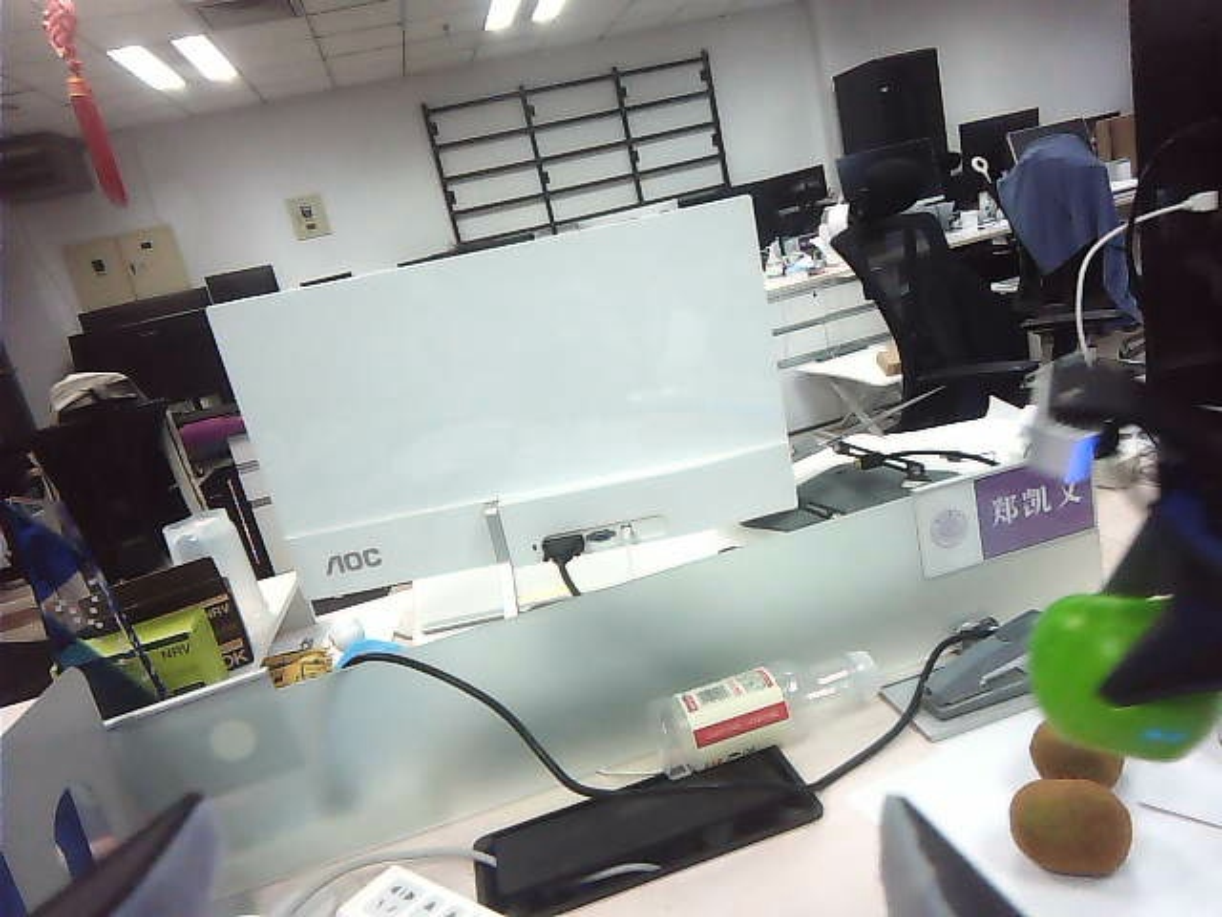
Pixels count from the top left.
- Should the white power strip go down or up in the frame in order to reach the stapler? Return JSON.
- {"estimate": "up"}
- Does the plastic bottle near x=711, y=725 come in narrower than 8 cm? Return JSON.
- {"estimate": true}
- Picture the camera frozen in place: which way must the white power strip move to reach the horizontal centre of the image? Return JSON.
- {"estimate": "right"}
- For reaching the plastic bottle, does the white power strip go up or down in the picture? Return JSON.
- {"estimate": "up"}
- Which horizontal direction does the plastic bottle take toward the white power strip in this image, right or left? Return JSON.
- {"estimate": "left"}
- Which horizontal direction in the frame leads the white power strip to the stapler? Return JSON.
- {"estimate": "right"}
